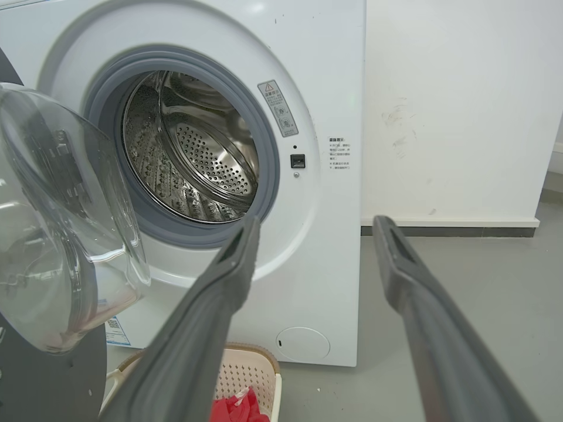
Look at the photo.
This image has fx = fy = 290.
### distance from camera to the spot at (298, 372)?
65.5 centimetres.

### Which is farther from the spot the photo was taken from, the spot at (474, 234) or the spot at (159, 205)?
The spot at (474, 234).

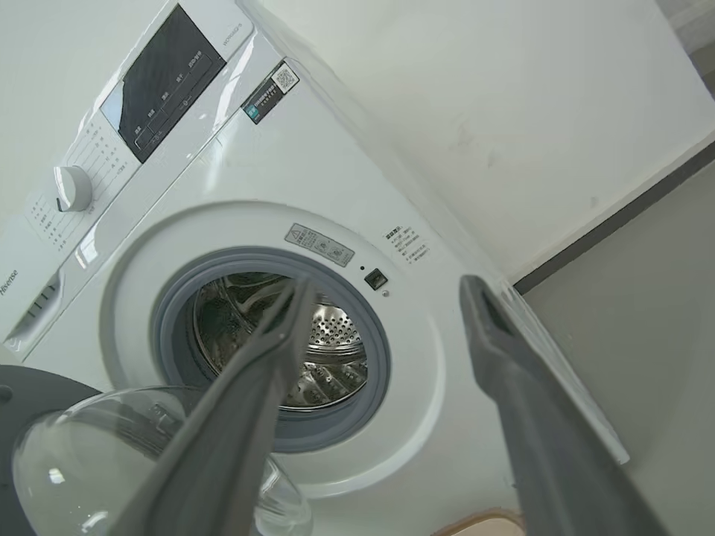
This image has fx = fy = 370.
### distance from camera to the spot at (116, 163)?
43.4 centimetres.

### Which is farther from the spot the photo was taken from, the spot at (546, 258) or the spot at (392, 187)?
The spot at (546, 258).

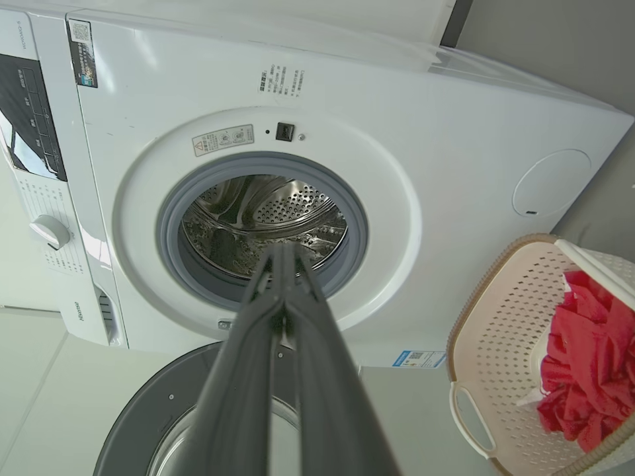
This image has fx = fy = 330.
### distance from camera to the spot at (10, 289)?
123.9 centimetres.

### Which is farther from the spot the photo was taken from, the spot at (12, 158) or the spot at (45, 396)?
The spot at (45, 396).

